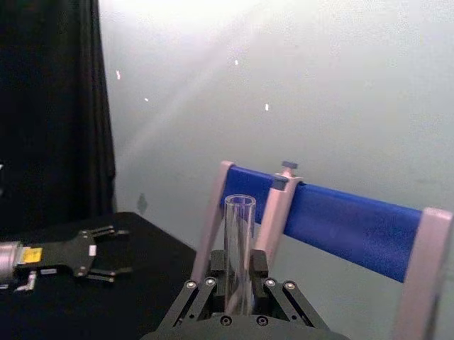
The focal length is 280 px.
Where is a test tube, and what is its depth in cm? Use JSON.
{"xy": [238, 294], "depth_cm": 14.2}
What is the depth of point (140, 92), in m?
0.812
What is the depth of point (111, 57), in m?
0.919
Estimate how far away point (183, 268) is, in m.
0.626
